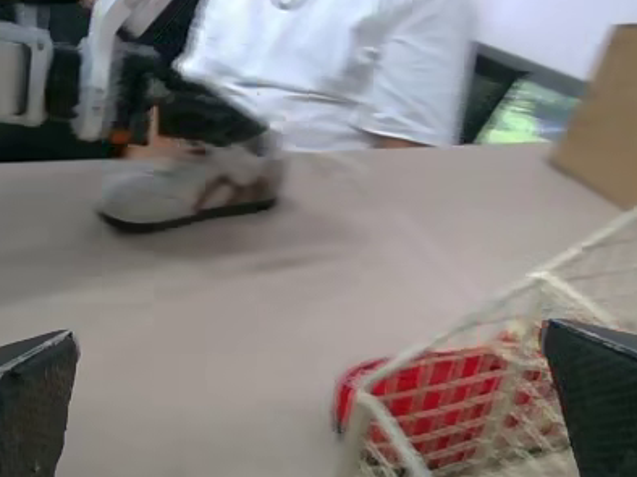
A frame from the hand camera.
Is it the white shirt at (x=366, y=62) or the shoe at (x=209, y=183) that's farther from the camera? white shirt
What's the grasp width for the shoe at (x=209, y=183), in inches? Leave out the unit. 2.0
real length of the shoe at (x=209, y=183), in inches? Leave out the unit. 5.8
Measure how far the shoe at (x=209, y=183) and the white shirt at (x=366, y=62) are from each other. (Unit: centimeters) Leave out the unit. 46.5
